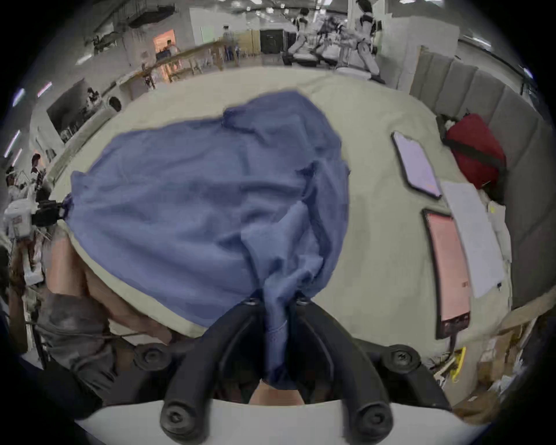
**I'd like the distance from the camera to the surface at column 390, row 308. Use metres. Just the number.**
0.116

**Let me check the distance from the surface at column 380, row 316 to the surface at column 364, row 232. Use metres. Just the number.**
0.086

**Which is farther from the spot the photo was taken from, the surface at column 364, row 232 or the surface at column 406, row 191?**
surface at column 406, row 191

**Give the 3D distance separating the surface at column 170, row 318 and the surface at column 406, row 191. Use metres. Just the number.**
0.318

**Compare the depth of the surface at column 170, row 318 and the surface at column 163, row 113. Which is farther?**
surface at column 163, row 113

**Tell me the distance between the camera and the surface at column 182, row 319. Use metres. Just the number.**
0.114

**For this image, determine the depth of the surface at column 380, row 316. Use metres. Just the number.**
0.114

